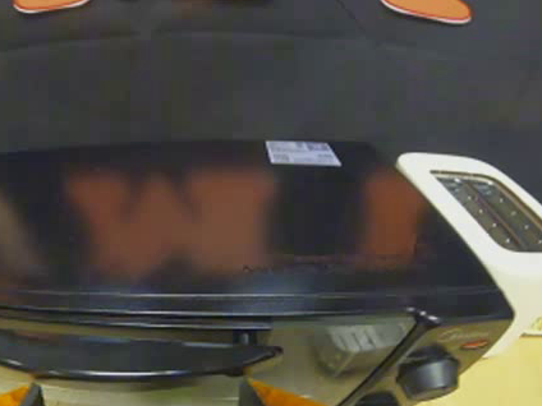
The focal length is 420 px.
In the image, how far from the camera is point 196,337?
16.6 cm

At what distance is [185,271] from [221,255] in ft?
0.072

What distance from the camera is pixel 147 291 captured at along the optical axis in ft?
0.569

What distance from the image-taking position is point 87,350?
151 mm

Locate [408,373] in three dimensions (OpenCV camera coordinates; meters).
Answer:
(0.081, 0.099, 0.201)

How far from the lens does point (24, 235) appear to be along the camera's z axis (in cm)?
20.3

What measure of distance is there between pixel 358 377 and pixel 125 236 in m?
0.156

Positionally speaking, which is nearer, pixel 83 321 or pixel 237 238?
pixel 83 321

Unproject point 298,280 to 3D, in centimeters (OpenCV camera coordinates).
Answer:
(1.4, 4.0, 19.2)

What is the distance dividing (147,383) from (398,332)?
0.384ft

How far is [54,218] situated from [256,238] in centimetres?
12.0

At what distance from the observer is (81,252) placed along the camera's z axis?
19.4 cm

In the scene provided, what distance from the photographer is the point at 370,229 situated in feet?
0.796

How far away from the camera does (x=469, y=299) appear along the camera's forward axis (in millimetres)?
194

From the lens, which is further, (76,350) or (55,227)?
(55,227)

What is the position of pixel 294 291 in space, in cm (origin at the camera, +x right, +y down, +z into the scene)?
(1.2, 4.5, 18.5)

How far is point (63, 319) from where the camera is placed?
15.5cm

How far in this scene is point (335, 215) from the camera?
25.3cm

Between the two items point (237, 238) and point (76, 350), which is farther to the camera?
point (237, 238)

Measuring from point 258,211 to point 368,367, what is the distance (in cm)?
11.9

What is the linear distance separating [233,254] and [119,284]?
0.193 feet
